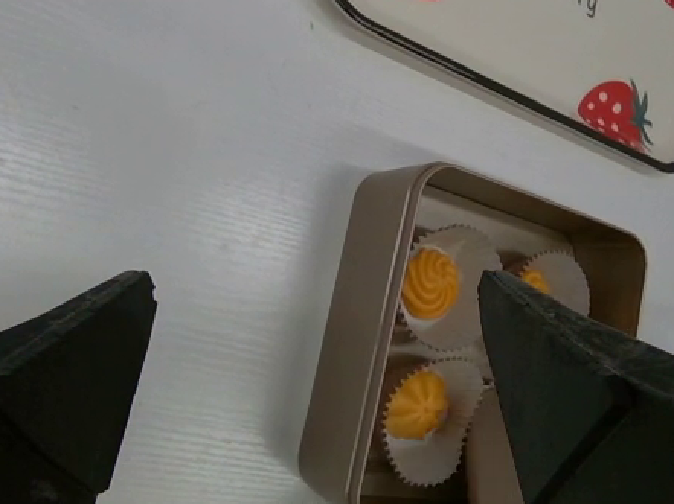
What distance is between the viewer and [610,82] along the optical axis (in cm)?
43.4

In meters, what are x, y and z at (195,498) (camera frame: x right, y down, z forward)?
(-0.069, 0.120, 0.297)

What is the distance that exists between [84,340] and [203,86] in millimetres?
209

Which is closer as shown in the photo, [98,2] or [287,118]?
[98,2]

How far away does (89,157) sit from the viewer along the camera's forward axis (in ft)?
0.884

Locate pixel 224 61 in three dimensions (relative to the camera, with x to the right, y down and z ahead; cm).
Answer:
(-5.7, -9.7, 29.8)

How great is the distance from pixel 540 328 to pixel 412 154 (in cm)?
25.5

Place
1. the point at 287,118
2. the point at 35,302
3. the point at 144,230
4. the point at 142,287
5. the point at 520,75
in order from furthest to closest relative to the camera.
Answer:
the point at 520,75 > the point at 287,118 > the point at 144,230 > the point at 35,302 > the point at 142,287

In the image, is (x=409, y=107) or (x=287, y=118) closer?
(x=287, y=118)

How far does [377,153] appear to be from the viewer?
0.343 m

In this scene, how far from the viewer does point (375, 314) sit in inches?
11.50

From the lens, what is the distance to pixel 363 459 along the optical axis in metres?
0.279

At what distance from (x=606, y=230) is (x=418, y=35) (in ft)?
0.539

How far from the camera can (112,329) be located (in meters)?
0.124

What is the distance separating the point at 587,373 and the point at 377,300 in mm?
204

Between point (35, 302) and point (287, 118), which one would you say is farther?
point (287, 118)

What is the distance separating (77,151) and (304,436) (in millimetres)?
183

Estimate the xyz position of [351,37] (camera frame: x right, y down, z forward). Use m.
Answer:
(0.008, -0.122, 0.332)

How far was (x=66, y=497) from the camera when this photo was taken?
0.344 feet

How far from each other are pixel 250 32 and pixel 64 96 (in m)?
0.098

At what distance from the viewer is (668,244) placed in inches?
18.59

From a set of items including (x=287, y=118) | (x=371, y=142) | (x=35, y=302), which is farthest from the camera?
(x=371, y=142)

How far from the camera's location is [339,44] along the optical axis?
0.329m
